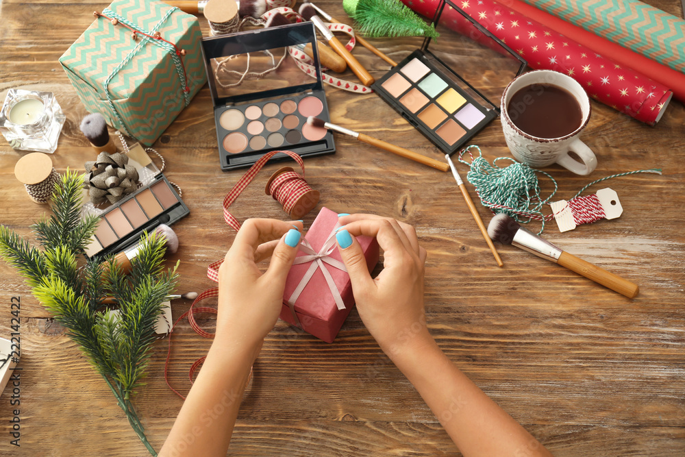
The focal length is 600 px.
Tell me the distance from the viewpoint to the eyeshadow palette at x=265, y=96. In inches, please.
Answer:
26.7 in.
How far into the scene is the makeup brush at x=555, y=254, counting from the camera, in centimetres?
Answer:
59.6 cm.
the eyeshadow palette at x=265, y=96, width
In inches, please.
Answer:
4.8 in.
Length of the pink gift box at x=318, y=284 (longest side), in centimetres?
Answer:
11.2 cm.
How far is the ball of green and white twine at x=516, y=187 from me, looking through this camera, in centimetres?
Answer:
61.2 cm.
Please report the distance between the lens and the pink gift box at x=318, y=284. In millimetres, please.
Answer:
543 mm.
